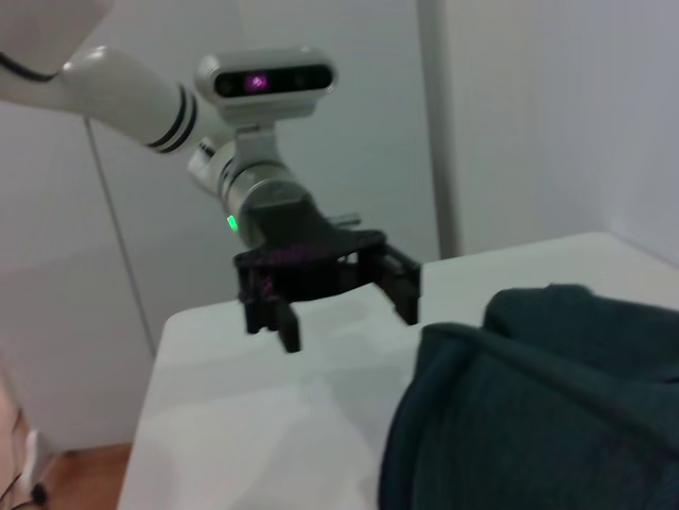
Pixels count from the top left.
I want to know how far point <312, 175> is from the camera.

about 1.172 m

Quick one: depth of point <347, 377>?

about 0.599 m

From this vantage point, how far off is point <648, 218>?

about 0.689 m

Of the two, point <125, 287> and point <329, 380>, which is closest to the camera?

point <329, 380>

Report the depth value at point <117, 164>.

about 1.239 m

Camera distance of point <125, 328>?

about 1.393 m

